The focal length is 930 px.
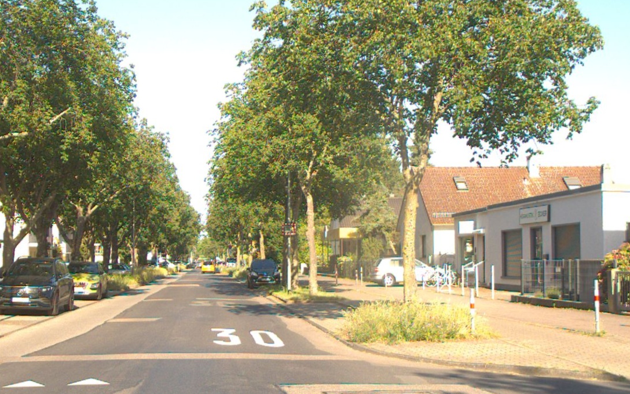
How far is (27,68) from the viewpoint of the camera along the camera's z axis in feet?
100

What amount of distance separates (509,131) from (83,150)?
1956 cm

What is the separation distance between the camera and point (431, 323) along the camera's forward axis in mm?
16887

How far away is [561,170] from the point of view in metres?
56.7

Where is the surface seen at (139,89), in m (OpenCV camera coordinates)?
(-7.04, -4.12, 37.30)

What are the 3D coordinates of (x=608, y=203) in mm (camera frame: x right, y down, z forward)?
(9320, 219, 30708)

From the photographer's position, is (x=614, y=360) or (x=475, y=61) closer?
(x=614, y=360)

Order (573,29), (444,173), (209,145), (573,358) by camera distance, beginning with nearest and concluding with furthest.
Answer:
(573,358) < (573,29) < (209,145) < (444,173)

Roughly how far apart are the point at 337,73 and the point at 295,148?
54.7 feet

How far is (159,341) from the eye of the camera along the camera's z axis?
17230 mm

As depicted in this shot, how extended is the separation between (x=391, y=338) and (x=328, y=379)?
18.0 feet

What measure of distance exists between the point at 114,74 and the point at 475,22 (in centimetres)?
1958

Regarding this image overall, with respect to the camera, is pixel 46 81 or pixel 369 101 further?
pixel 46 81

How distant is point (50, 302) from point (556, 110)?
15.5 meters

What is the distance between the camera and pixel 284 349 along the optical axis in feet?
52.9

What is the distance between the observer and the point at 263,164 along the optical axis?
38410mm

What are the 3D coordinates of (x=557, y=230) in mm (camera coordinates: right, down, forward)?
(8813, 1201, 34974)

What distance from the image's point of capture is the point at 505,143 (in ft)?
66.9

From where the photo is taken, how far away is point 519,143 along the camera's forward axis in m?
20.4

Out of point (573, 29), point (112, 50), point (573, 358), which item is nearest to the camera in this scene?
point (573, 358)

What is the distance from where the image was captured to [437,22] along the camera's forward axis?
17.0 meters

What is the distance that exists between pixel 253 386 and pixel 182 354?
4.36 metres

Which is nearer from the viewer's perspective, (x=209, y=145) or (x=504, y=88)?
(x=504, y=88)
